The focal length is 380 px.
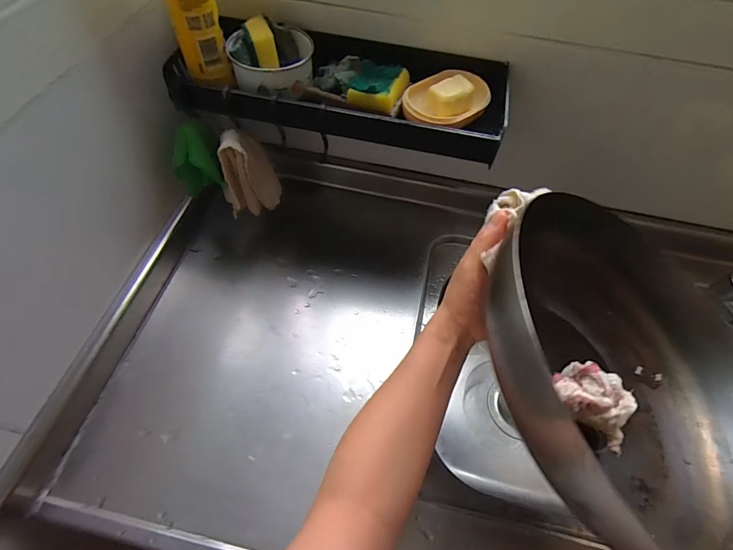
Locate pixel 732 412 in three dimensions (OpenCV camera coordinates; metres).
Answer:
(0.355, 0.133, 0.371)

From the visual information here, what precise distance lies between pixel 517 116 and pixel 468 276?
49.0 centimetres

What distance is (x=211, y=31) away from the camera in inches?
17.33

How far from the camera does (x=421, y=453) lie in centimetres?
35.0

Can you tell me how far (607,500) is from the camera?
198 millimetres

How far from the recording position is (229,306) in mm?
624

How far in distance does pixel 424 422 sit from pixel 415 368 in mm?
49

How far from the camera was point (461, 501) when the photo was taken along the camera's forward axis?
44.9 cm

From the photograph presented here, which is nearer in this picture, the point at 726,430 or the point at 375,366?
the point at 726,430

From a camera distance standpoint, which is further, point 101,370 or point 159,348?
point 159,348

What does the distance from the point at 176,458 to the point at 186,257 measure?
29.5 centimetres

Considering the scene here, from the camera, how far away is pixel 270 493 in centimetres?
44.4

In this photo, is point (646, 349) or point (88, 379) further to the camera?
point (88, 379)

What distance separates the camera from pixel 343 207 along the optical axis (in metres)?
0.751

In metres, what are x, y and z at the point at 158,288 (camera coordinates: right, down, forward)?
(-0.313, 0.021, 0.577)

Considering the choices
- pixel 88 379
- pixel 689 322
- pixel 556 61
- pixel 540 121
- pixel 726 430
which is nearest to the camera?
pixel 726 430

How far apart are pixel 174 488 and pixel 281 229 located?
0.428 meters

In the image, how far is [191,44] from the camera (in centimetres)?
44.6

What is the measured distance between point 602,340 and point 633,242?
0.387 feet

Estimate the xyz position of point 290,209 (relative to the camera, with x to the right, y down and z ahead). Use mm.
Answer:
(-141, -121, 707)

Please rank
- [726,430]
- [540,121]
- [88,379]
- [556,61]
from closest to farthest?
[726,430]
[88,379]
[556,61]
[540,121]

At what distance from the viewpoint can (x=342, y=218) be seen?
2.481ft

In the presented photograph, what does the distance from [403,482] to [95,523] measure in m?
0.356
